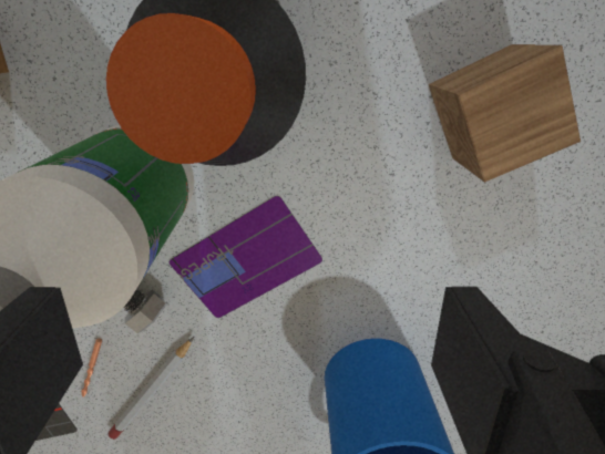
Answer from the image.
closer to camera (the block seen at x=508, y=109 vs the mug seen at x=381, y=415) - the block
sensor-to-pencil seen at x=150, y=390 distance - 11.8 in
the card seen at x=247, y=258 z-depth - 10.5 in
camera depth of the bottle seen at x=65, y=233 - 5.3 in
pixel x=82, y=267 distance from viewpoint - 5.3 in
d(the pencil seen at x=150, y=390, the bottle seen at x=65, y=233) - 8.2 in
